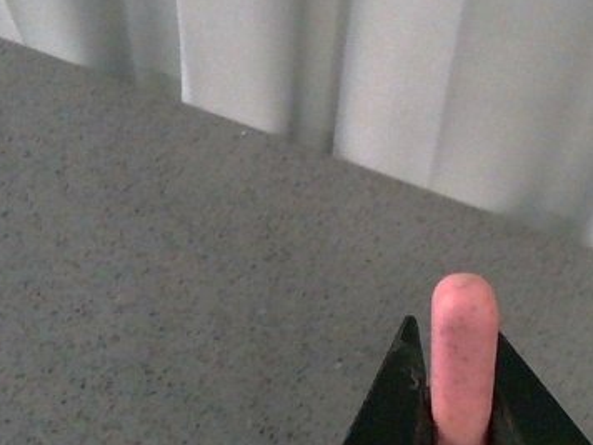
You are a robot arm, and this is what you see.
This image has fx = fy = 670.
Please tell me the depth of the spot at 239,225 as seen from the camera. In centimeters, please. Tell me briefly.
Relative to the camera, the spot at 239,225 sits at a depth of 44.0 cm.
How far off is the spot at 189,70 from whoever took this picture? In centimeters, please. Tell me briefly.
The depth of the spot at 189,70 is 49.7 cm.
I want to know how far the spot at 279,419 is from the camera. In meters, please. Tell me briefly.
In camera coordinates, the spot at 279,419 has a depth of 0.348 m.
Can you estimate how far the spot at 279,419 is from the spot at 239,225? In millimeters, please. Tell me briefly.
Between the spot at 239,225 and the spot at 279,419, the distance is 138 mm.
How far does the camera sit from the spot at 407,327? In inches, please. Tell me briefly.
Relative to the camera, the spot at 407,327 sits at a depth of 3.7 in.
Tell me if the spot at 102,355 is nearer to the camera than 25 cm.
No.
